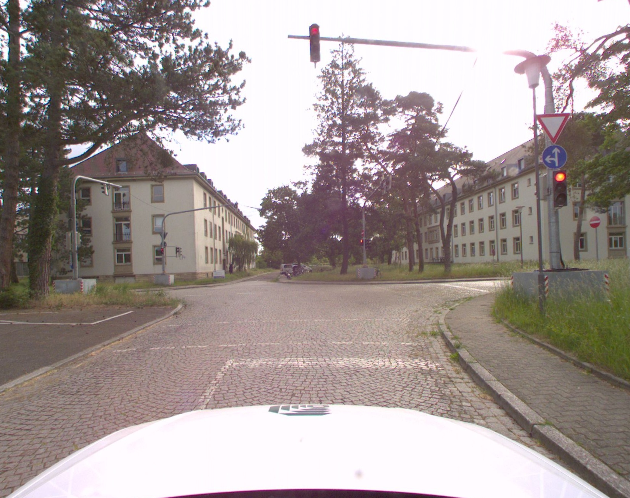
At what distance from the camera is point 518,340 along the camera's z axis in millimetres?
6635

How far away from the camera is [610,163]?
68.2 feet

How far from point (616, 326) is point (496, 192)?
5410 centimetres

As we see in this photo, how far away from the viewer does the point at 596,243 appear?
44.3 m

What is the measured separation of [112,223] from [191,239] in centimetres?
907

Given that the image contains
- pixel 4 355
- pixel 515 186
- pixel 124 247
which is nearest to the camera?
pixel 4 355

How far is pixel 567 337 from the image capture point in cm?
567

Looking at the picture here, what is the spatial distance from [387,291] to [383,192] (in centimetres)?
1293

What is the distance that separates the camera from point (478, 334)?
7427 millimetres

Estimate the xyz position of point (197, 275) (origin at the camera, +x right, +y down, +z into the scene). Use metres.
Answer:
(-13.52, 3.03, 41.52)

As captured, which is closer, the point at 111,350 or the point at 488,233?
the point at 111,350

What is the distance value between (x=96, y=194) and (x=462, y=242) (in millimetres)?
55642

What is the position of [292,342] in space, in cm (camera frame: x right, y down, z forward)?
(-47, 183, 728)

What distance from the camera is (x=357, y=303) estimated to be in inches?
550

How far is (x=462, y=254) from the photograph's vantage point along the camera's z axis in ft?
214

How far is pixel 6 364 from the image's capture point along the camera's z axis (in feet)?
19.2

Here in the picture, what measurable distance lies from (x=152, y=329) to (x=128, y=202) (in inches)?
1646

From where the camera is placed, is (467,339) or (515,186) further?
(515,186)

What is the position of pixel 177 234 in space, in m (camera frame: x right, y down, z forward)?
(-15.82, -1.61, 41.39)

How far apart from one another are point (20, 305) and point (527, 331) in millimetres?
16190

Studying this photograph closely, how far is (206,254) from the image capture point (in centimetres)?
4712

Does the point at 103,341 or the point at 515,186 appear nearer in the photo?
the point at 103,341

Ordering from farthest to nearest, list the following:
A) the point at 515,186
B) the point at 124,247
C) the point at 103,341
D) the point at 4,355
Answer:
the point at 515,186
the point at 124,247
the point at 103,341
the point at 4,355
